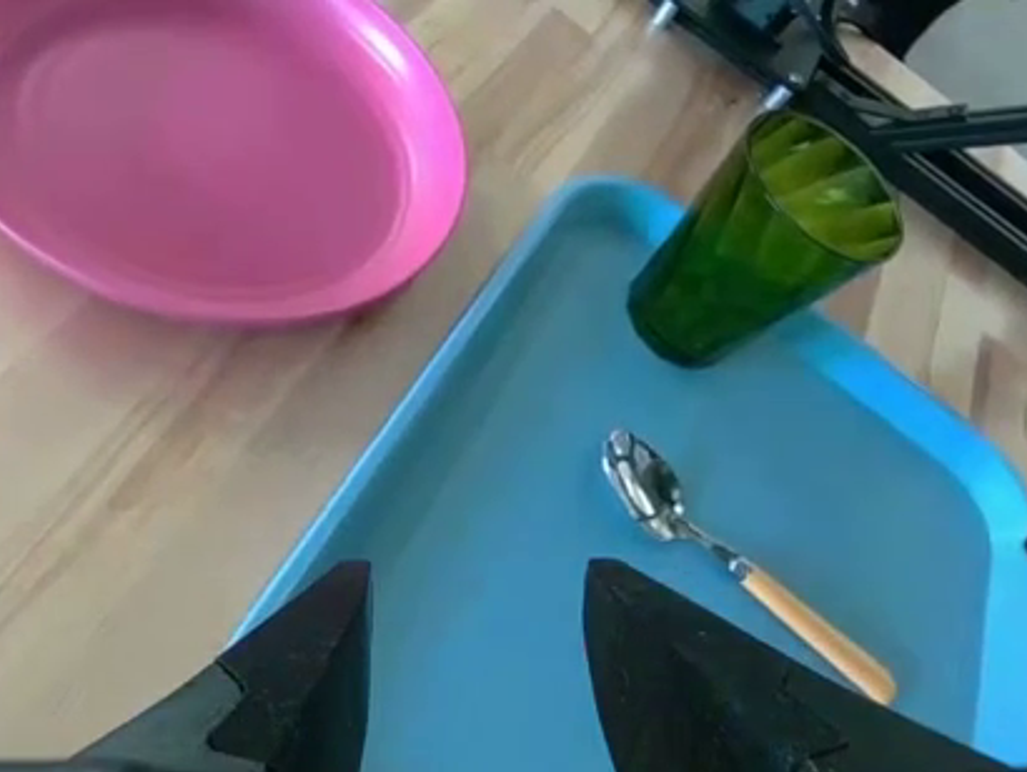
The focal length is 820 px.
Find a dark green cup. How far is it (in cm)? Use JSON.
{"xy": [790, 226], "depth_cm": 36.0}
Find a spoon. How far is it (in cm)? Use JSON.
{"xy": [639, 472], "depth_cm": 39.6}
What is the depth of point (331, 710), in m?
0.077
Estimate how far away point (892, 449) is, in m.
0.488
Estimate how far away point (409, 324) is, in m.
0.401
